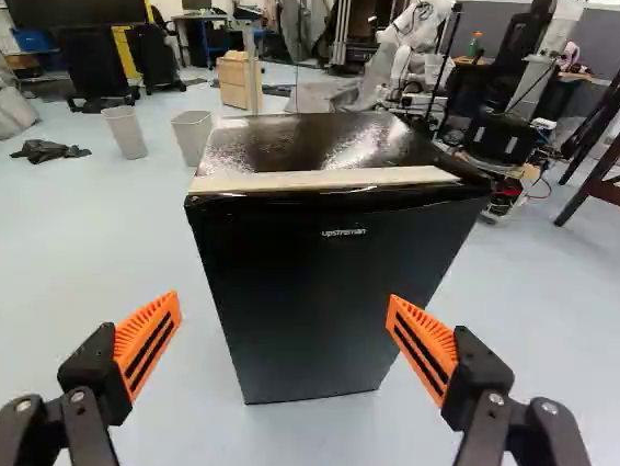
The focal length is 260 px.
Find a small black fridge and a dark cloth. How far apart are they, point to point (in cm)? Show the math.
Small black fridge: at (331, 286), depth ~ 51.1 cm
Dark cloth: at (50, 152), depth ~ 241.3 cm
Difference across the image ~ 248.2 cm
Depth difference = 241.3 - 51.1 = 190.2 cm
Straight-line distance = sqrt(difference across the image**2 + depth difference**2) = sqrt(248.2**2 + 190.2**2) = 312.7 cm
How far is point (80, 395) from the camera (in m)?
0.104
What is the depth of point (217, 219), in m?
0.388
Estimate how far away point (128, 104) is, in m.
3.767
